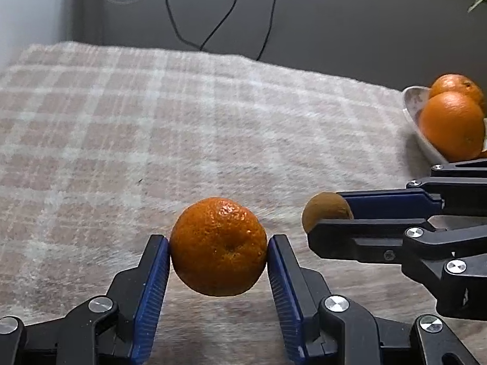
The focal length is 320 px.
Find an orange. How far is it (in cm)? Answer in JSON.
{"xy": [217, 241], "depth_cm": 11.1}
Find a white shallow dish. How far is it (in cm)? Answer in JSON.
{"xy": [412, 97], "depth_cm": 30.3}
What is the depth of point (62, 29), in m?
0.45
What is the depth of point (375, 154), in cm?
26.1
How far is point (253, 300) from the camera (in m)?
0.15
